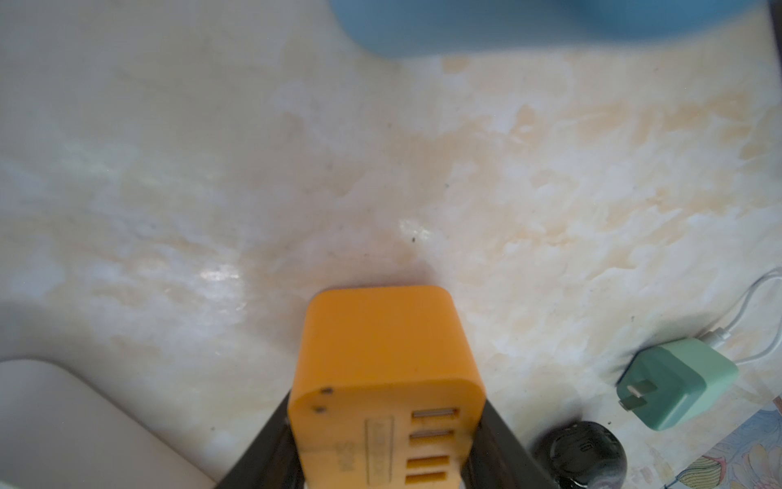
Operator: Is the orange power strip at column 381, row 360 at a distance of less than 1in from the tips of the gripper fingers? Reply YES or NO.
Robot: NO
